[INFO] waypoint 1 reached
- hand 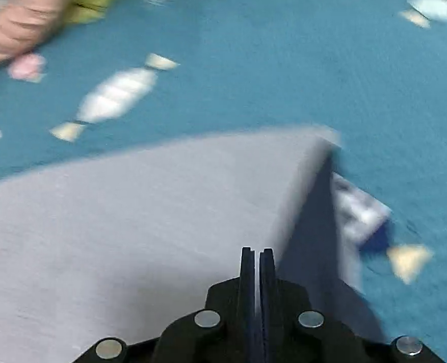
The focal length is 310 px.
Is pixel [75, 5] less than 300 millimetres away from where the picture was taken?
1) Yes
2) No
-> 2
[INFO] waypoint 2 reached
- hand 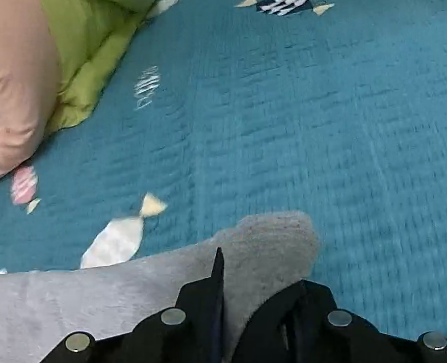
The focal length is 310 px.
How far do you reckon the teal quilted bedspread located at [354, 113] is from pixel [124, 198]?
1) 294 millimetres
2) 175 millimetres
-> 1
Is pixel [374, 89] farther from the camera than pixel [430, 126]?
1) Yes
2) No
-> 1
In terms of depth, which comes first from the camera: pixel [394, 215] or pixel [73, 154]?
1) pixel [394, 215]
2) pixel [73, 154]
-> 1
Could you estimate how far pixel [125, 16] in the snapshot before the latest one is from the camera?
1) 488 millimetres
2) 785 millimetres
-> 1
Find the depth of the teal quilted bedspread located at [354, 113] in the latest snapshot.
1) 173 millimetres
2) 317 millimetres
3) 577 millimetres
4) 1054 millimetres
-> 2
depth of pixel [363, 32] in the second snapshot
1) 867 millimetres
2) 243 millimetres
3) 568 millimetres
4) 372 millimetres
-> 4
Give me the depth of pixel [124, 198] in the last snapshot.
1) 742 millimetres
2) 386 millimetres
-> 2
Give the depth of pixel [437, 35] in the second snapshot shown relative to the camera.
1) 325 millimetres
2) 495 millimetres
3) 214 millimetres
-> 1
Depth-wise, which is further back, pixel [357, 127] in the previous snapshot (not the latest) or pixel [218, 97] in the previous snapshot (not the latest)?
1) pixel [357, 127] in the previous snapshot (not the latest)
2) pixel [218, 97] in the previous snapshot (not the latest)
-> 2
